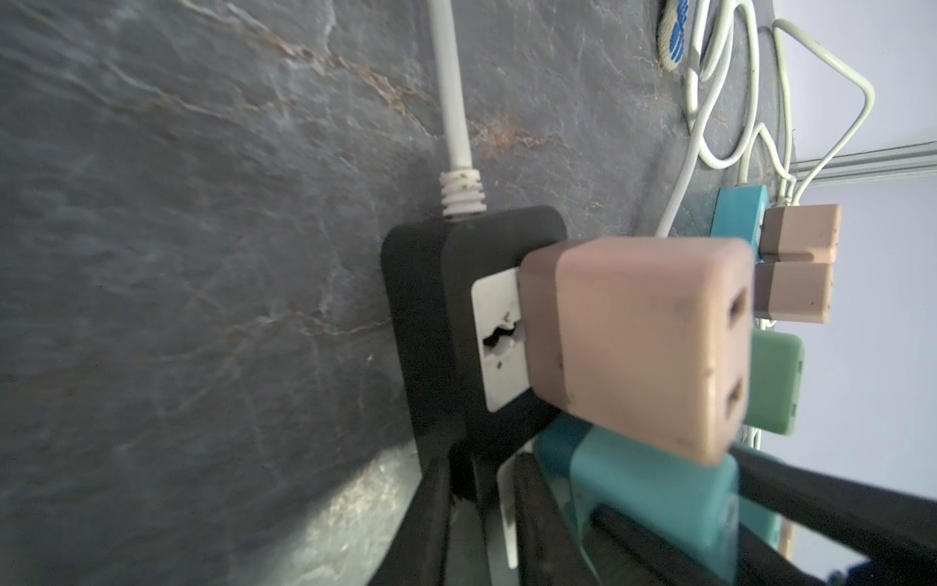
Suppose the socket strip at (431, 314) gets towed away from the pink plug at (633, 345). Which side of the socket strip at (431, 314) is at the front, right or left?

left

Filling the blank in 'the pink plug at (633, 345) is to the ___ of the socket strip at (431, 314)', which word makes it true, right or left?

right

